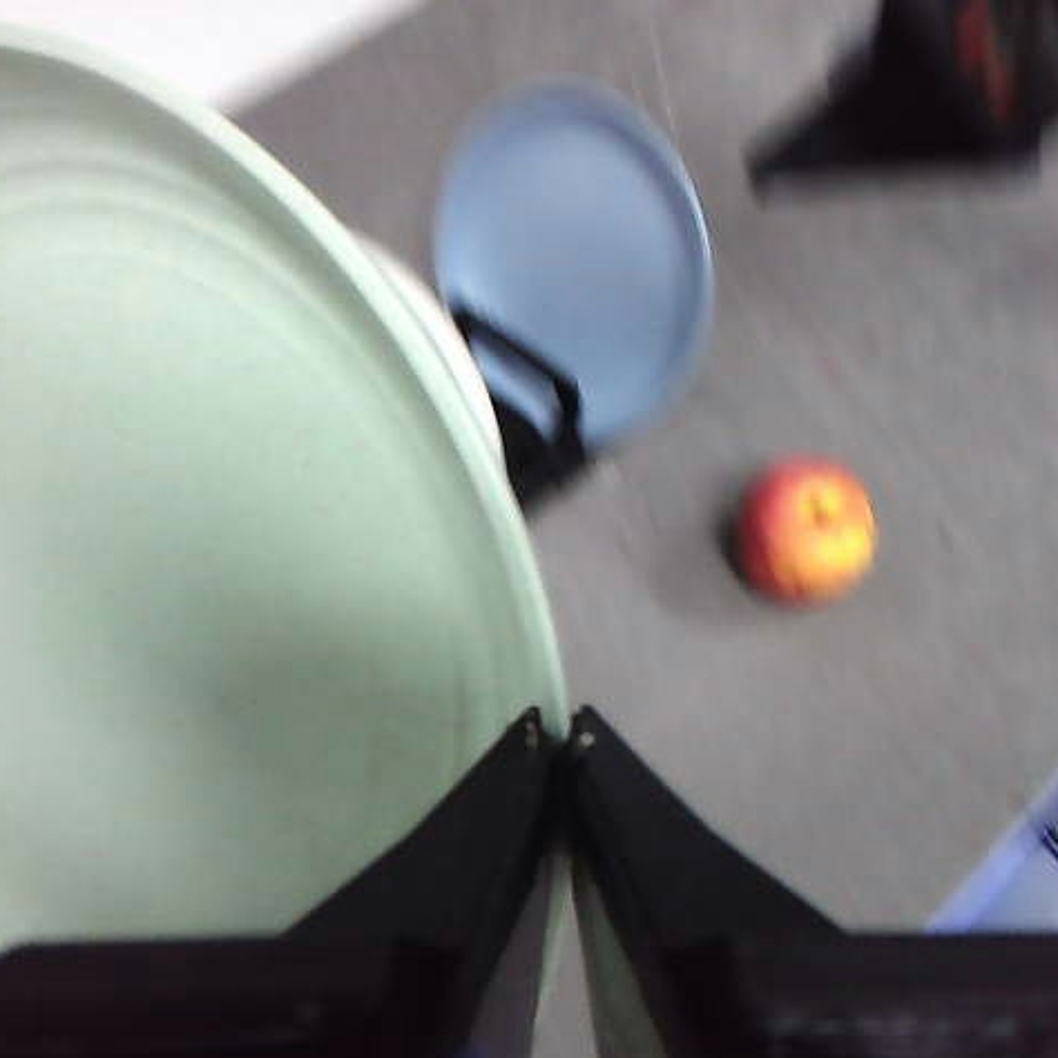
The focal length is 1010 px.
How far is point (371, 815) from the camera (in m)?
0.16
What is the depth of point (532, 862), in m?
0.11
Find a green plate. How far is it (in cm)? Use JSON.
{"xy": [188, 592], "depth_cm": 16.2}
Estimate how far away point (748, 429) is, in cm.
64.7
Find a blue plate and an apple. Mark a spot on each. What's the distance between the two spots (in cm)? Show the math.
Blue plate: at (570, 233), depth: about 59.6 cm
Apple: at (806, 518), depth: about 54.3 cm
Gap across the image: about 21.1 cm
Depth gap = 59.6 - 54.3 = 5.3 cm
Straight-line distance = sqrt(gap across the image^2 + depth gap^2) = sqrt(21.1^2 + 5.3^2) = 21.8 cm
